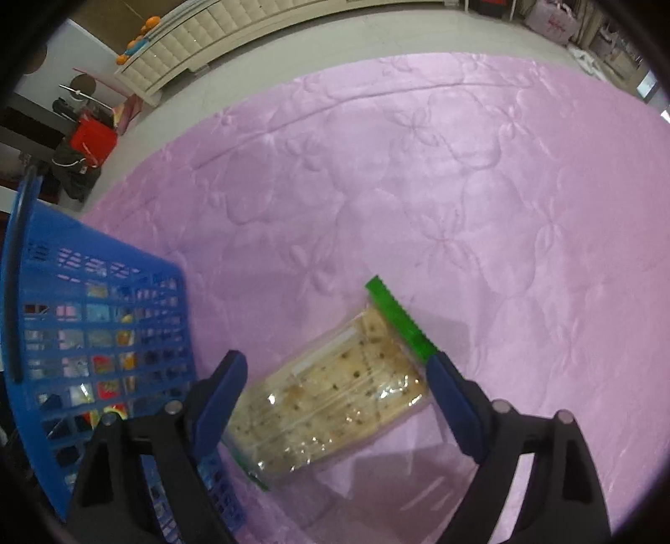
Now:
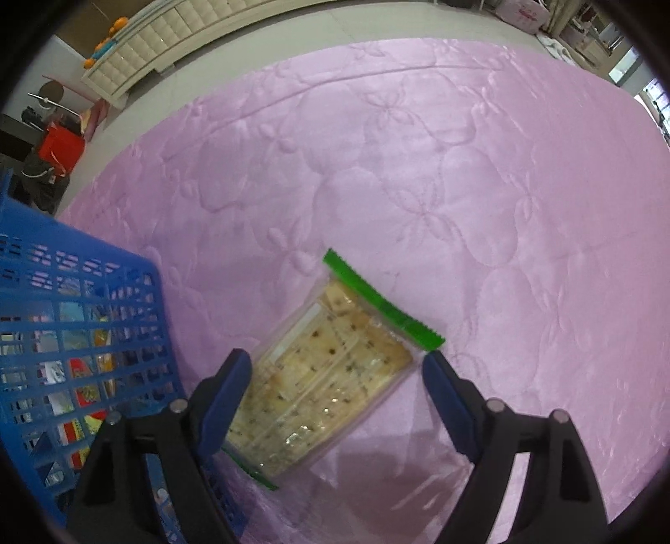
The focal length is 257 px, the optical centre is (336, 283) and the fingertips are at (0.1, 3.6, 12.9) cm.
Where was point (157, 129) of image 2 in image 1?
[187, 136]
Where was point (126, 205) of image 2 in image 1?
[155, 208]
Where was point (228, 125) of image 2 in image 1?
[257, 138]
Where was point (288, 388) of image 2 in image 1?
[306, 400]
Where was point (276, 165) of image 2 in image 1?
[301, 183]
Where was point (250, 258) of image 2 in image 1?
[272, 273]
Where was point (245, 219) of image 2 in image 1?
[269, 234]
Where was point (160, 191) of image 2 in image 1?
[189, 198]
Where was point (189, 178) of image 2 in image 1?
[217, 188]
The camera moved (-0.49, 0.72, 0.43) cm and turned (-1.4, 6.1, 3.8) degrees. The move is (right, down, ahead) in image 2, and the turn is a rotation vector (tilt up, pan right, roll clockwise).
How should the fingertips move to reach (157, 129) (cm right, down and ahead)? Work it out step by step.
Match in image 1: (187, 136)
Lens distortion: too large to triangulate
Depth ≈ 15.6 cm
Right of the camera ≈ -16.1 cm
Down from the camera ≈ -13.9 cm
From the fingertips = (right, down, depth) - fingertips = (-16.1, -13.9, 15.6) - (0.1, 3.6, 12.9) = (-16.2, -17.5, 2.7) cm
If I closed now, would that point be between the fingertips? no
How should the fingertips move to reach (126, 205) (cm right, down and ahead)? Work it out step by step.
Match in image 1: (155, 208)
Lens distortion: too large to triangulate
Depth ≈ 15.4 cm
Right of the camera ≈ -17.7 cm
Down from the camera ≈ -6.6 cm
From the fingertips = (right, down, depth) - fingertips = (-17.7, -6.6, 15.4) - (0.1, 3.6, 12.9) = (-17.8, -10.2, 2.5) cm
If I closed now, would that point be between the fingertips? no
